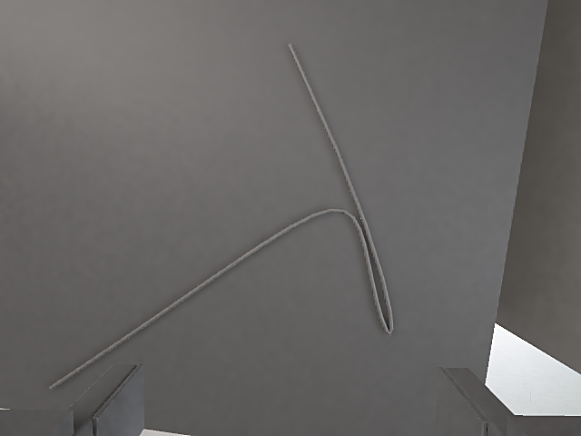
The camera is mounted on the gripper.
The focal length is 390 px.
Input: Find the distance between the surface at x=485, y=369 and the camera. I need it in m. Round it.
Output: The distance from the camera to the surface at x=485, y=369 is 0.28 meters.
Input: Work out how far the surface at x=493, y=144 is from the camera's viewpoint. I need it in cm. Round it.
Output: The surface at x=493, y=144 has a depth from the camera of 27 centimeters.
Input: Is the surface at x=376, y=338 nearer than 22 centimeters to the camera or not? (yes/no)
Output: No
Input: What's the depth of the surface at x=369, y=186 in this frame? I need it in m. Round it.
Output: From where the picture was taken, the surface at x=369, y=186 is about 0.28 meters away.
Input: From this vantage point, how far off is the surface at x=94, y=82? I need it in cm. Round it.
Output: The surface at x=94, y=82 lies at roughly 28 centimeters from the camera.
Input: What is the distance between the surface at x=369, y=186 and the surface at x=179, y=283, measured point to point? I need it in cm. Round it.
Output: Measured in 3D, the distance from the surface at x=369, y=186 to the surface at x=179, y=283 is 15 centimeters.
